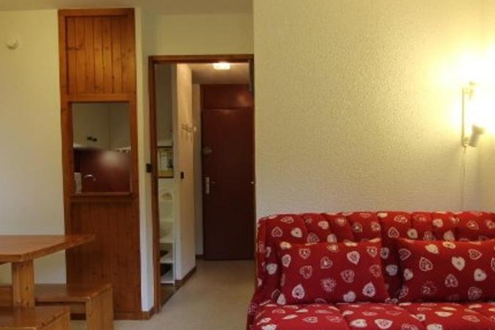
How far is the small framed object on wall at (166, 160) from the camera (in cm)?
432.8
